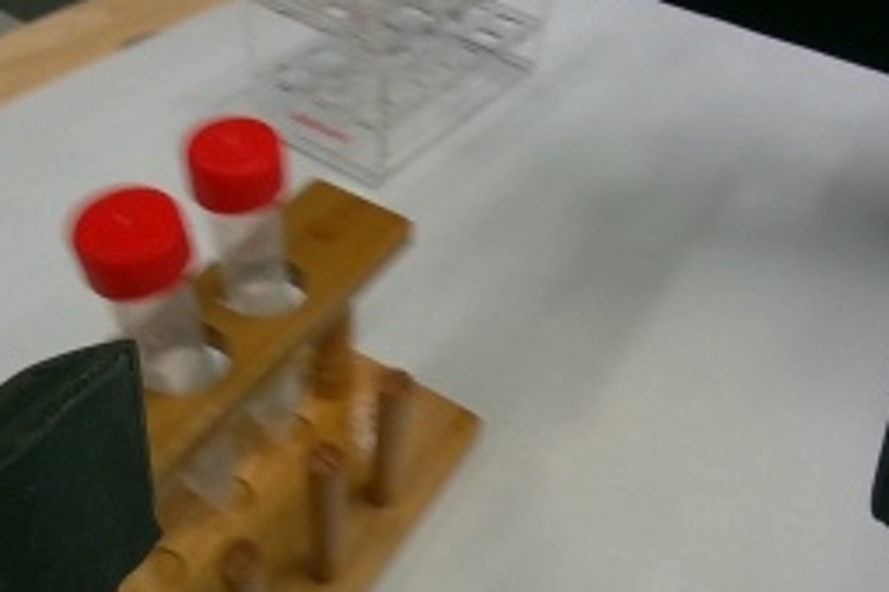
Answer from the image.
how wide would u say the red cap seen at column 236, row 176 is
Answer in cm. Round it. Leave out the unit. 2
